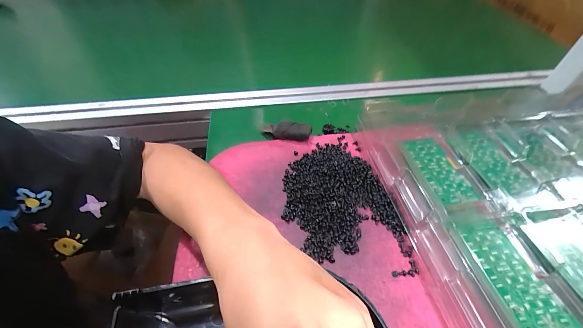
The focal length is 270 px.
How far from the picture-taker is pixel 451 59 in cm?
114.8

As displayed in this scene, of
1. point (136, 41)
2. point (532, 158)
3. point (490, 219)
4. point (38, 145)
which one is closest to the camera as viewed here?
point (38, 145)

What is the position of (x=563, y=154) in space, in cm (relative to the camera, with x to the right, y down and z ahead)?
(32.3, -1.2, 31.6)

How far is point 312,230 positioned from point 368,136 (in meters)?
0.155

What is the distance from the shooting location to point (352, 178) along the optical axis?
0.992ft

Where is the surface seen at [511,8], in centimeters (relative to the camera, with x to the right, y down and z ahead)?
(75.9, -53.5, 91.6)

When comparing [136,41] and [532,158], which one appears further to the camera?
[136,41]

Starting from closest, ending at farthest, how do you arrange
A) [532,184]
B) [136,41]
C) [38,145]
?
[38,145]
[532,184]
[136,41]

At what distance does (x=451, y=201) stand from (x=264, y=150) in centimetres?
21.6

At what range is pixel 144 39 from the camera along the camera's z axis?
3.733 ft

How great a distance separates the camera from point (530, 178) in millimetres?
290

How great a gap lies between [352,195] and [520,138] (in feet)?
0.755

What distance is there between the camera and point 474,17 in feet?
3.217

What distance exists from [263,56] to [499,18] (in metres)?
0.867

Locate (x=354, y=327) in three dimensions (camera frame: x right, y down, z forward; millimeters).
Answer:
(26, 69, 111)

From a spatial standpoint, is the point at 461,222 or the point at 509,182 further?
the point at 509,182

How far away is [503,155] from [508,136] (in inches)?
1.44

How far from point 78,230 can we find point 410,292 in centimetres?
32.3

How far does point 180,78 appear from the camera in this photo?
1.235 m

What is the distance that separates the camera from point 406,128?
0.337 metres

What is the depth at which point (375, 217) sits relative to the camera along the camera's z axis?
280 millimetres

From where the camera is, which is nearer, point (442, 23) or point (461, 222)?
point (461, 222)

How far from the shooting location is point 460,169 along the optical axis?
0.964 feet
